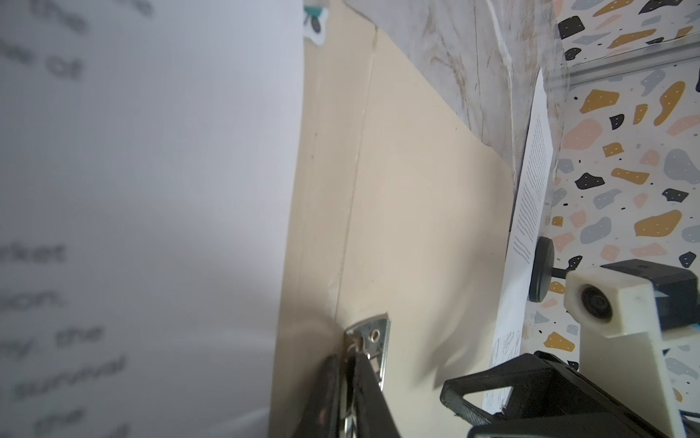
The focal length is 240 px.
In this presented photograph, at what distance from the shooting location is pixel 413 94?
0.363 ft

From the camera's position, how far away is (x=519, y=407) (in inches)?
6.81

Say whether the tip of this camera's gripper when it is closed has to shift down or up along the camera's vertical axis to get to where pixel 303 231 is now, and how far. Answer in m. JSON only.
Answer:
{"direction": "up", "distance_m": 0.050}

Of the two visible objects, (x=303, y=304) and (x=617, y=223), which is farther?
(x=617, y=223)

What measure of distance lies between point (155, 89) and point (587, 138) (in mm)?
716

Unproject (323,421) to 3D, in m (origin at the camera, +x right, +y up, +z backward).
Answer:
(-0.006, -0.046, -0.063)

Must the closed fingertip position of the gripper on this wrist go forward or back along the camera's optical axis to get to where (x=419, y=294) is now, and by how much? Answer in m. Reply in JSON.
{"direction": "forward", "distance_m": 0.042}

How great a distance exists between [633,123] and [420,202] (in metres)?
0.625

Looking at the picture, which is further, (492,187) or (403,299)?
(492,187)

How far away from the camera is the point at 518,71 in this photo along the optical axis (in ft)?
0.747

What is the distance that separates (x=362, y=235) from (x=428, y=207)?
0.177ft

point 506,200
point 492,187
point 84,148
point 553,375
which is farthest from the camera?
point 506,200

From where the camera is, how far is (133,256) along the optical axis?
0.049 metres

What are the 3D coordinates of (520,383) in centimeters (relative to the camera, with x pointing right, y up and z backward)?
(12.1, -9.9, -16.8)

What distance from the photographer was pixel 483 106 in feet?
0.575

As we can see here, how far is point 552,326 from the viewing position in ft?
1.874

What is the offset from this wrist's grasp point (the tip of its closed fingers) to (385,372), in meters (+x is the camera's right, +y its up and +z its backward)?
(0.021, -0.015, -0.027)

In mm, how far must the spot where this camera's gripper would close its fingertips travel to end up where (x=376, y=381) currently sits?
23

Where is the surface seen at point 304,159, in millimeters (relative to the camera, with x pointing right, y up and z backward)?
(-12, 20, -74)

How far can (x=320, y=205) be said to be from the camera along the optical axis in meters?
0.080

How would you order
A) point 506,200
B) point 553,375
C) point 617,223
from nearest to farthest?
point 553,375, point 506,200, point 617,223

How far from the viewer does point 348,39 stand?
3.21 inches

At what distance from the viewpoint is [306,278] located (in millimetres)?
79

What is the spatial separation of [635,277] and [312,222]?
181mm

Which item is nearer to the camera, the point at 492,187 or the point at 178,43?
the point at 178,43

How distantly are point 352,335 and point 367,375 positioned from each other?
0.019 m

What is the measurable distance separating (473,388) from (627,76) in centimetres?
63.8
